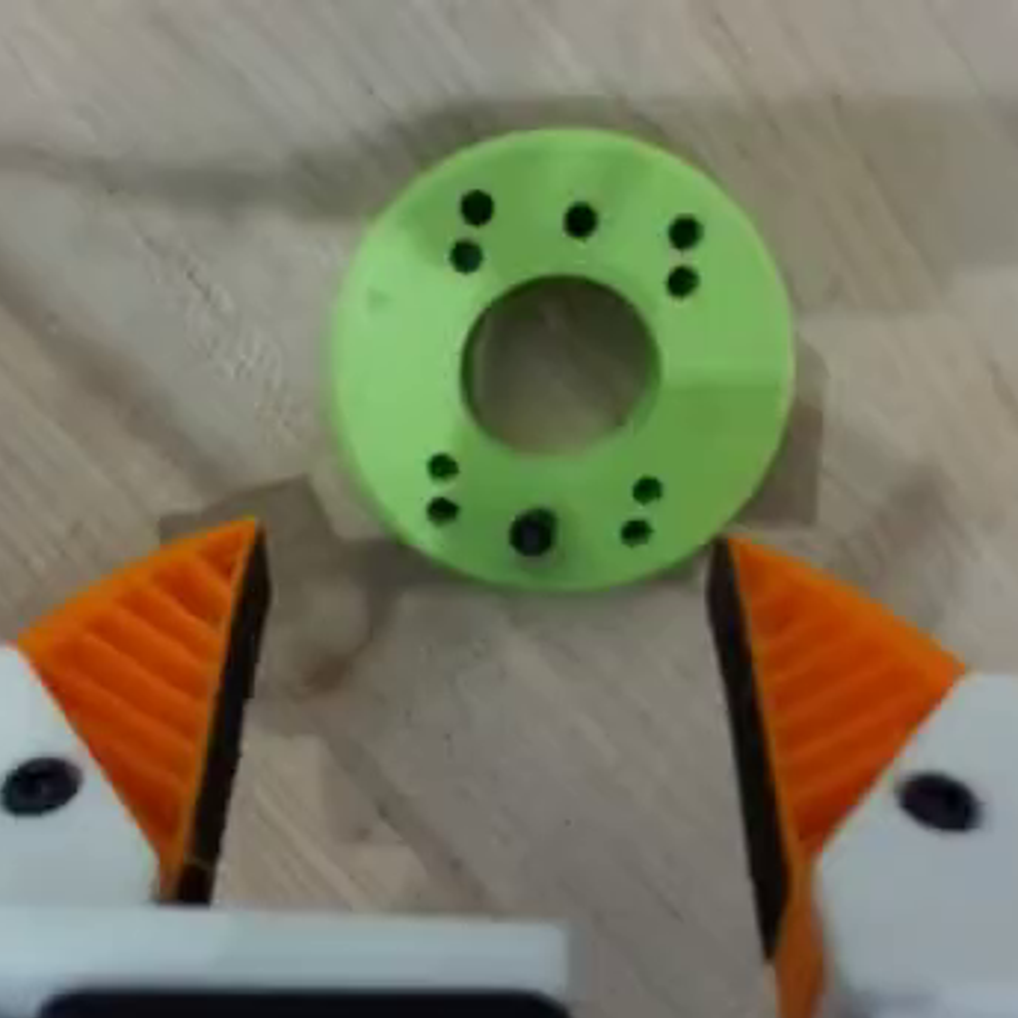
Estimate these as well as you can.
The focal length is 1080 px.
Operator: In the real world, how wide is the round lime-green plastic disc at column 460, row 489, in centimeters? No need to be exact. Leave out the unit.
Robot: 9
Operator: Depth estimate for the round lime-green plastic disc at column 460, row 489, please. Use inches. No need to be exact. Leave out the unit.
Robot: 8
